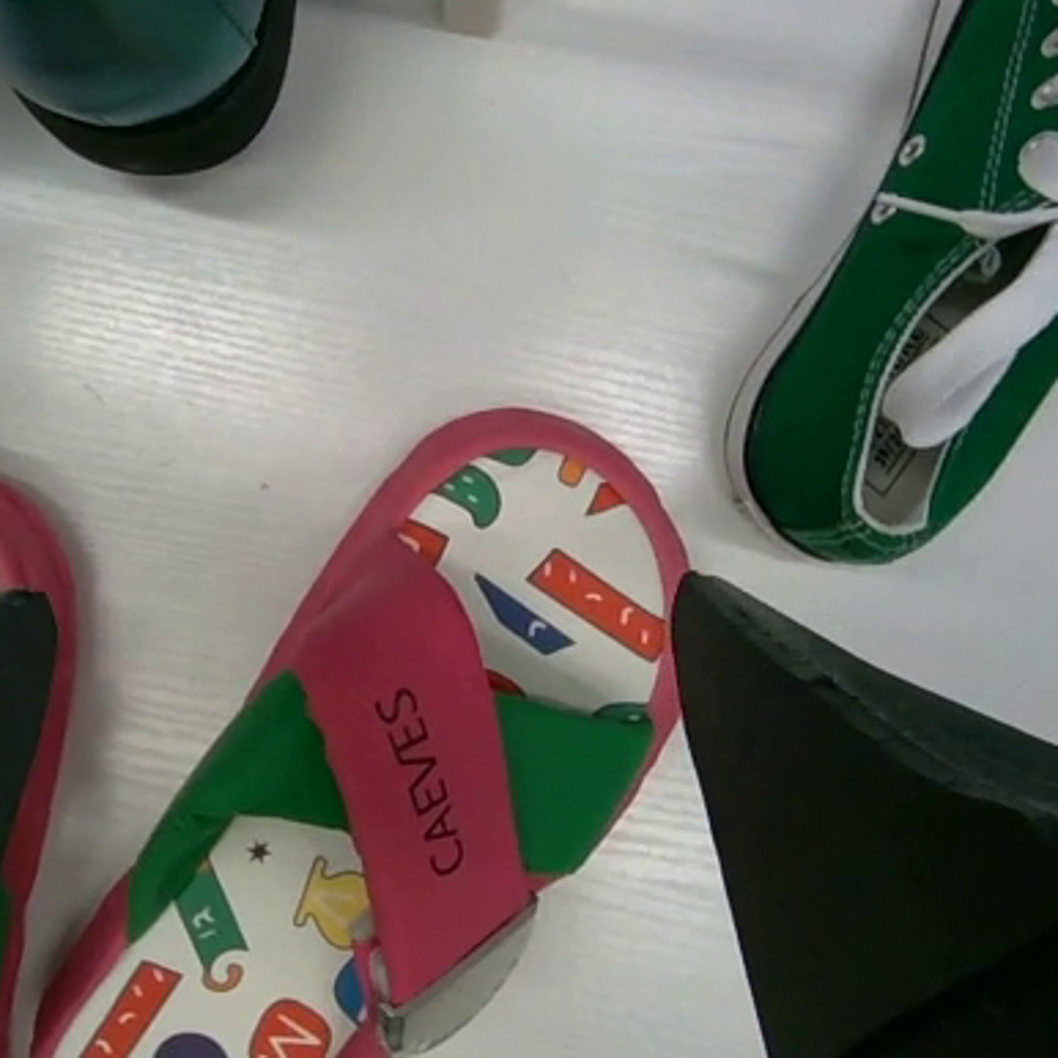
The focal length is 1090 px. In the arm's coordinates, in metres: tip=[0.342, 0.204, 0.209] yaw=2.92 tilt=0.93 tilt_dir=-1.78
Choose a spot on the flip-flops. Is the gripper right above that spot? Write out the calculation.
Flip-flops: at (338, 818)
Where the gripper would land: (388, 571)
Offset right in the picture ≈ -0.012 m
Offset up in the picture ≈ -0.056 m
Picture right, in the arm's axes = (cos(yaw), sin(yaw)) = (cos(2.92), sin(2.92)) = (-0.976, 0.220)
Picture up, in the arm's axes = (-sin(yaw), cos(yaw)) = (-0.220, -0.976)
Move = offset right × picture right + offset up × picture up = -0.012 × (-0.976, 0.220) + (-0.056) × (-0.220, -0.976) = (0.024, 0.052) m
Target = tip + move = (0.342, 0.204) + (0.024, 0.052) = (0.366, 0.256) m
Distance to move = √(0.024² + 0.052²) = 0.057 m
Lined up (within 0.02 m)? 0.057 ≥ 0.02, so no
